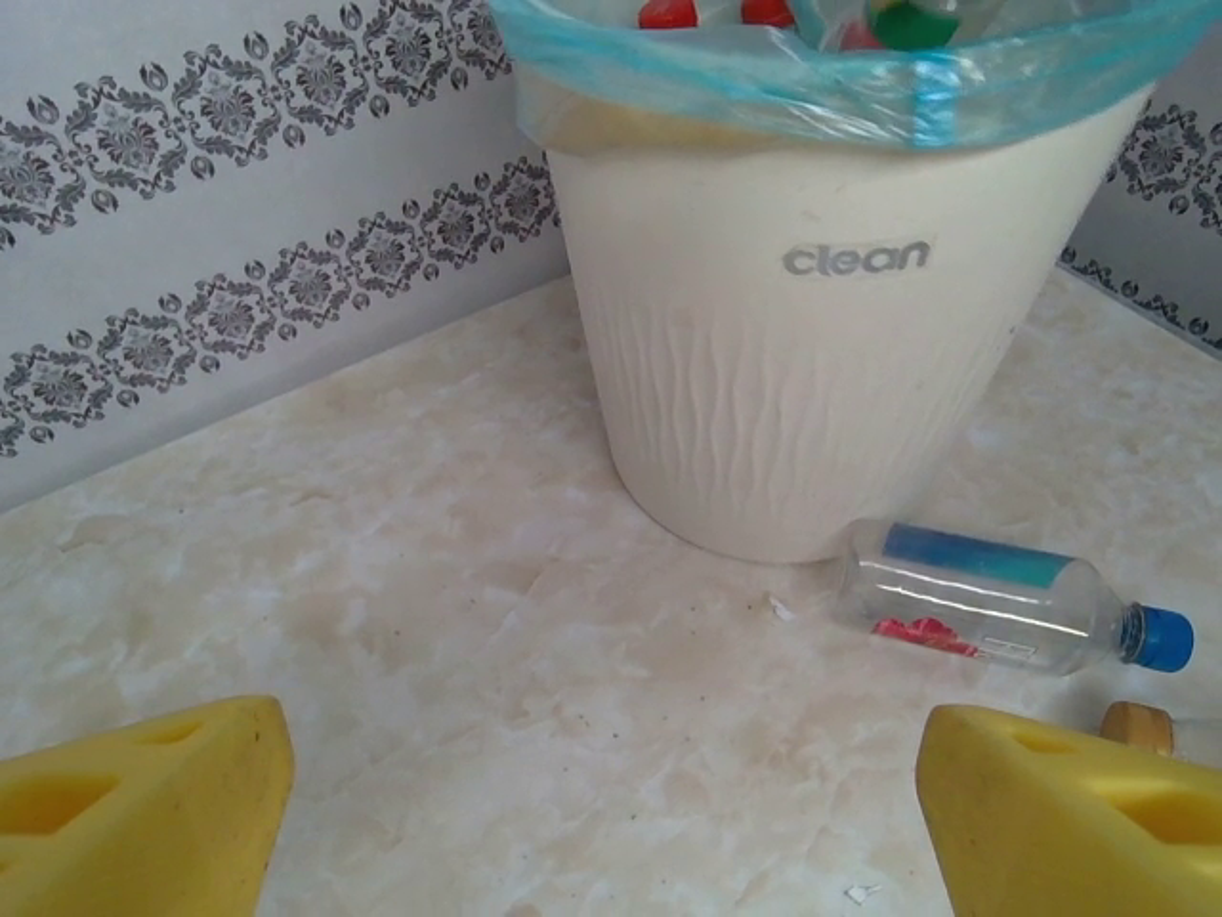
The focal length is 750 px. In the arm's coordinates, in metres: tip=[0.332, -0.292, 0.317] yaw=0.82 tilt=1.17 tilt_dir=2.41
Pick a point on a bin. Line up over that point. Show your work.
Bin: pixel (804, 383)
Where the gripper would land: below the picture
Gap right in the picture ≈ 0.078 m
Gap up in the picture ≈ 0.199 m
Picture right, in the arm's axes = (cos(yaw), sin(yaw)) = (cos(0.82), sin(0.82)) = (0.682, 0.731)
Picture up, in the arm's axes = (-sin(yaw), cos(yaw)) = (-0.731, 0.682)
Move = gap right × picture right + gap up × picture up = 0.078 × (0.682, 0.731) + 0.199 × (-0.731, 0.682) = (-0.092, 0.193) m
Goal = tip + move = (0.332, -0.292) + (-0.092, 0.193) = (0.240, -0.099) m
Length of the move = √((-0.092)² + 0.193²) = 0.214 m
Lined up before the move (within 0.02 m)? 0.214 ≥ 0.02, so no
